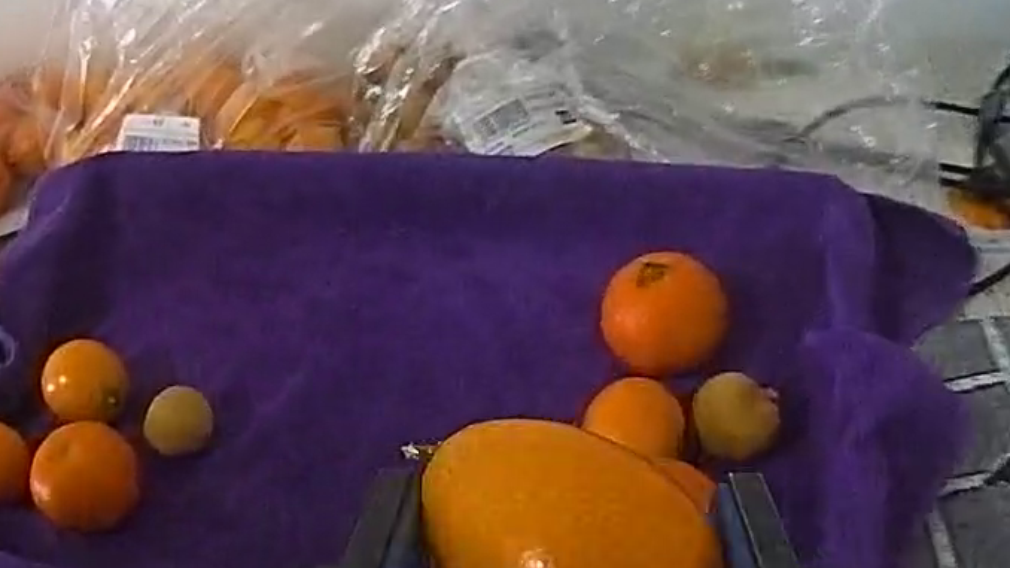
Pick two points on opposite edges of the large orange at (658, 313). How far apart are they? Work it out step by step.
Real size ≈ 4.2 cm
Opposite edges: (601, 313), (727, 313)
Size in the image = 727 - 601 = 126 px
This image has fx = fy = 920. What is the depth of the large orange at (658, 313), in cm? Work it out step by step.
Distance = focal length · real size / size in the image = 920 · 4.2 / 126 = 30.7 cm
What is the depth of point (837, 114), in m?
0.405
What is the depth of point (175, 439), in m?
0.291
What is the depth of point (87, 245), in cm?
36.2
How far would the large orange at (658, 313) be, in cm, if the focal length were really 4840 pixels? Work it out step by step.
Distance = focal length · real size / size in the image = 4840 · 4.2 / 126 = 161.3 cm
